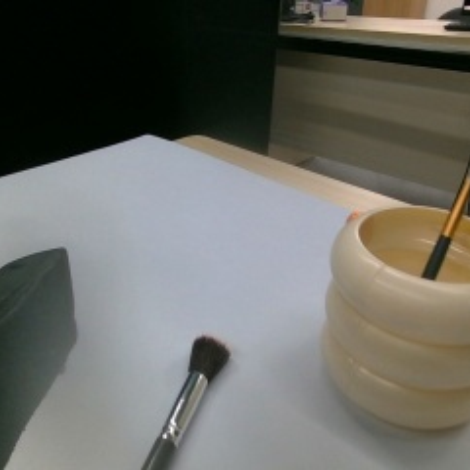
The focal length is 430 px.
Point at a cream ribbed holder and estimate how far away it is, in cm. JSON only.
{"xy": [412, 367], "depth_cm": 21.4}
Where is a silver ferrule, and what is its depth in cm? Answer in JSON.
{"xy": [192, 388], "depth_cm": 25.3}
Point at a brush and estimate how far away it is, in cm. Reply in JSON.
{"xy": [210, 353], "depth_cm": 27.2}
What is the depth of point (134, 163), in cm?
58.9
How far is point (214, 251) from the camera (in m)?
0.400
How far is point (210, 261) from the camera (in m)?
0.386
